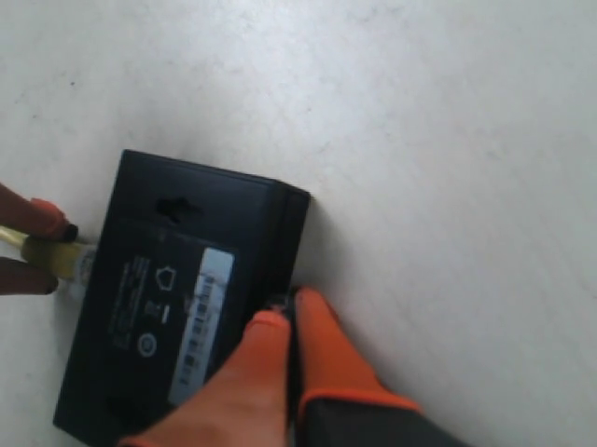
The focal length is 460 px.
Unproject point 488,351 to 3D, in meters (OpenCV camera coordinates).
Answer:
(0.044, 0.034, 0.106)

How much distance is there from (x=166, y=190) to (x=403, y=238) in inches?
2.43

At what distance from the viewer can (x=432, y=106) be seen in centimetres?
11.8

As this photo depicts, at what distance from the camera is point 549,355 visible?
10.1 centimetres

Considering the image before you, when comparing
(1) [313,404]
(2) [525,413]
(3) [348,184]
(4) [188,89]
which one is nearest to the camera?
(1) [313,404]

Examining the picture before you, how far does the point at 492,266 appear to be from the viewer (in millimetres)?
108

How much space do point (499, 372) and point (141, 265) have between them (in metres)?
0.09

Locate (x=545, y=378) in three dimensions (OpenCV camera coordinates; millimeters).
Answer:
(54, 38, 101)

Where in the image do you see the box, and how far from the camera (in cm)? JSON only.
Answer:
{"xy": [187, 279], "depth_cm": 11.2}

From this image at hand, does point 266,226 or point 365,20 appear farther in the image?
point 365,20

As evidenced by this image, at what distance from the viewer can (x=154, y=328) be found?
11.4 cm

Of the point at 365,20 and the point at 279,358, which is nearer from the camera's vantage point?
the point at 279,358

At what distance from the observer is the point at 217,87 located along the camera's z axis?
0.15m

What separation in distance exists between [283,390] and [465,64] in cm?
8.9

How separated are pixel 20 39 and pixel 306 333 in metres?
0.18

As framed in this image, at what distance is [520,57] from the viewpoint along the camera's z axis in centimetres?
11.1

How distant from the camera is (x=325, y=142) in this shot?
130 mm

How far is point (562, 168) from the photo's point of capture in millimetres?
104
